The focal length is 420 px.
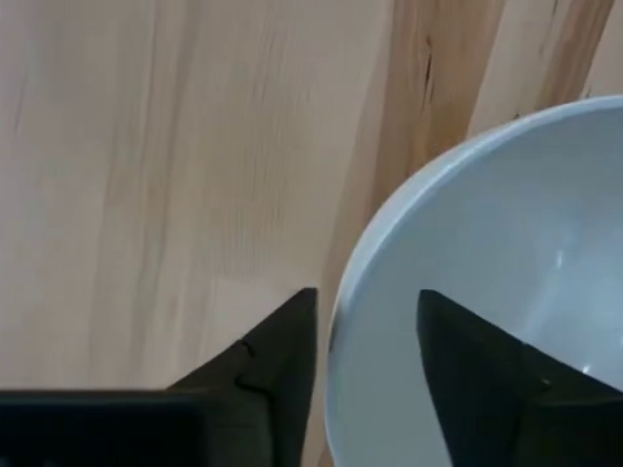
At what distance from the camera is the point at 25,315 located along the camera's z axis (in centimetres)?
16.6

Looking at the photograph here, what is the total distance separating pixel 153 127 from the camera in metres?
0.154

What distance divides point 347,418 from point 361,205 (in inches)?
3.28

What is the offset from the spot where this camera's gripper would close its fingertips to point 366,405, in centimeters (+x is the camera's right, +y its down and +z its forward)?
(-0.1, 2.9, 1.1)

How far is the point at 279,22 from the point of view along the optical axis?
0.149 m

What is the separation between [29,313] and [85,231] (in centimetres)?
4.0

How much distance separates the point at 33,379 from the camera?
17.3 cm

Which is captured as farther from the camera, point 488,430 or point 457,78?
point 457,78

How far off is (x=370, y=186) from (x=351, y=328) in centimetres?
7.7

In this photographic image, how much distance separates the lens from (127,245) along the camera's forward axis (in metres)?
0.164

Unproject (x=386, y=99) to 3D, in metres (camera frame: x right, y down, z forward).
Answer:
(0.029, -0.051, 0.159)

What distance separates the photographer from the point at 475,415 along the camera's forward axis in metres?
0.069

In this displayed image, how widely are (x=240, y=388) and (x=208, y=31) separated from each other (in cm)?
12.9

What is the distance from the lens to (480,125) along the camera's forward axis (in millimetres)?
165

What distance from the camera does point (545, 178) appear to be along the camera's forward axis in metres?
0.120

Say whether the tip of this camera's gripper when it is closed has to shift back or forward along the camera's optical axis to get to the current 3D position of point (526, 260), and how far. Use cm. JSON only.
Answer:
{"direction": "forward", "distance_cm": 3.0}

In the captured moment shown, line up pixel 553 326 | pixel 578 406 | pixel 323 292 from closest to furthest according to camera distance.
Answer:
pixel 578 406
pixel 553 326
pixel 323 292

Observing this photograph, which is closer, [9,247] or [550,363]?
[550,363]

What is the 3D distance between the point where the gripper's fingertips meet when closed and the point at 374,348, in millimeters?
18

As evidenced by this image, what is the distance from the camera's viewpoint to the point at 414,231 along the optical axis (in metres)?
0.121

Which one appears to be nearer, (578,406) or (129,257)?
(578,406)

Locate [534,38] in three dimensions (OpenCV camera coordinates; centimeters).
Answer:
(8.7, -7.6, 15.9)

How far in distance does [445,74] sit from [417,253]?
0.257ft

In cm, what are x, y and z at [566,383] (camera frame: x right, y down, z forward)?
(3.7, 2.2, 5.8)

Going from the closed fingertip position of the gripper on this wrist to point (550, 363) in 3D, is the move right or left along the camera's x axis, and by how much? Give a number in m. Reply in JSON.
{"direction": "right", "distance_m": 0.021}

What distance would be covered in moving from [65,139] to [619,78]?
0.217m

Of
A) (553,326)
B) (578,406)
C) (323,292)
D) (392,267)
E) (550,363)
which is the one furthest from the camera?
(323,292)
